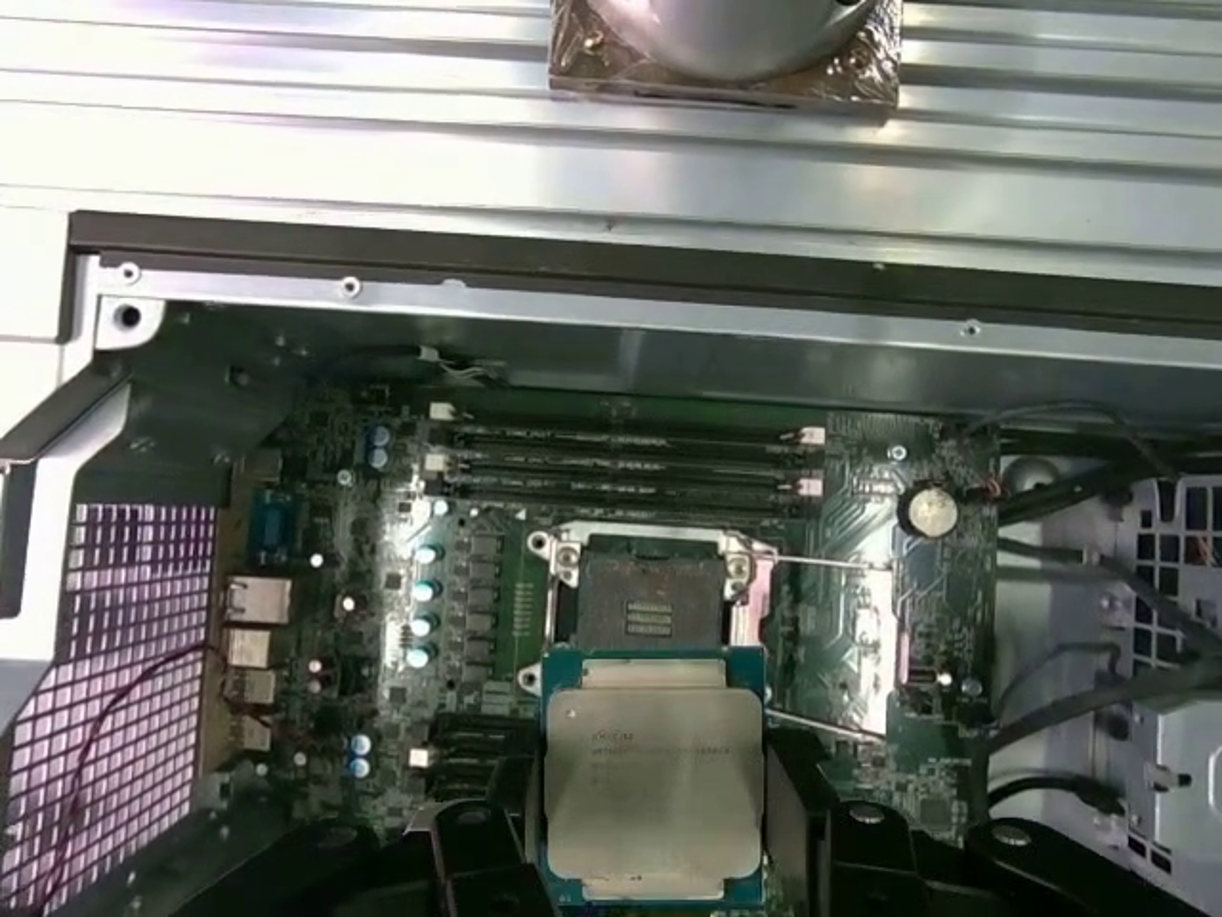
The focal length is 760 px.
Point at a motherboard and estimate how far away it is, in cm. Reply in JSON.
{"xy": [451, 533], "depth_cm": 31.4}
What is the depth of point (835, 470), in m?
0.316
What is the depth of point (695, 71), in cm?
33.7
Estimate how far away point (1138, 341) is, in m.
0.168
